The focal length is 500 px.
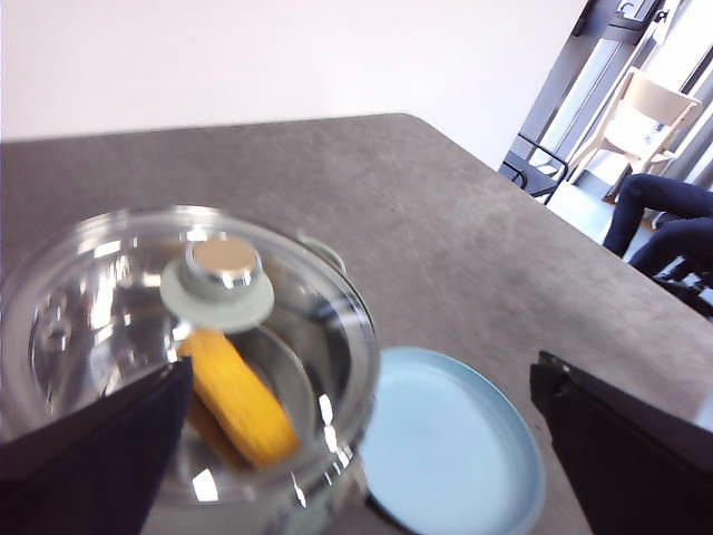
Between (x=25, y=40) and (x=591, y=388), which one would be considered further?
(x=25, y=40)

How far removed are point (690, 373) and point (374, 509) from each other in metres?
0.535

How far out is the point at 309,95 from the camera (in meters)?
0.937

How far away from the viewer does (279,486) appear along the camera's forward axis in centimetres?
27.7

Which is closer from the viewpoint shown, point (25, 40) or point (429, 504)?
point (429, 504)

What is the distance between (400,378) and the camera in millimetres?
531

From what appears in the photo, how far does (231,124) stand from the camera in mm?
855

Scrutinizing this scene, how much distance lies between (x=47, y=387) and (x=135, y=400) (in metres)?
0.264

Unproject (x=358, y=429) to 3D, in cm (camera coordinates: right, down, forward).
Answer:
(-0.4, 10.6, 33.3)

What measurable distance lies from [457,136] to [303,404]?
1.135m

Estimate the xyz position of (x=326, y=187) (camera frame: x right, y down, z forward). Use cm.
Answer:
(-6.0, -12.7, 79.7)

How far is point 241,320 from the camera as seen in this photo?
1.043 ft

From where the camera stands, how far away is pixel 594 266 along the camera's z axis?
0.875 m

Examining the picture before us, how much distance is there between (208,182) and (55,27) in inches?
9.72

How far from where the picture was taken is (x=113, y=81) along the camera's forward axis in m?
0.684

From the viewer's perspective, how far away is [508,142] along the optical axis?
1.664 meters

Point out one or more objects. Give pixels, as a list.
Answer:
- lid [184, 323]

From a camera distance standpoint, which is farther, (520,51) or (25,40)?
(520,51)
